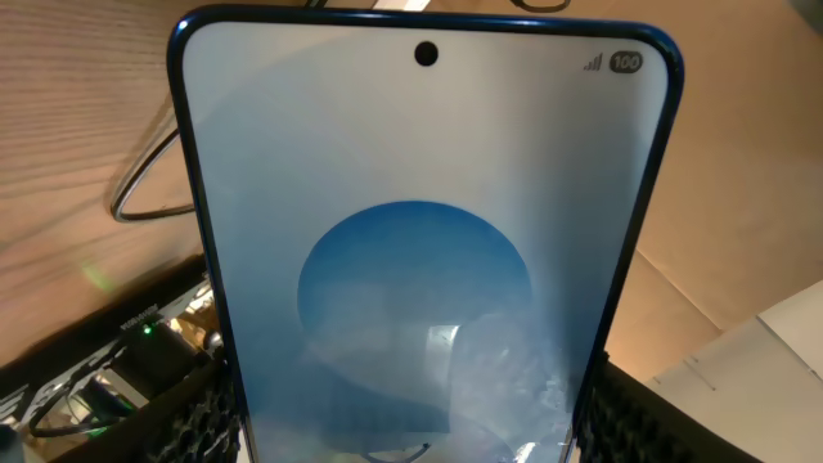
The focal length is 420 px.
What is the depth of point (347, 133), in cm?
7.1
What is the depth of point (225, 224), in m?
0.08
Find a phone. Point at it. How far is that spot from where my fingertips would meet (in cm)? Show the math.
Where the fingertips would meet: at (410, 379), depth ≈ 9.5 cm
Phone: at (425, 148), depth ≈ 7.2 cm
Forward = object depth - fingertip depth = 7.2 - 9.5 = -2.3 cm
Right of the fingertips ≈ 0.3 cm
Down from the fingertips ≈ -4.8 cm
Distance = √(forward² + right² + down²) = √((-2.3)² + 0.3² + (-4.8)²) = 5.3 cm
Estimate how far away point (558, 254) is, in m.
0.08
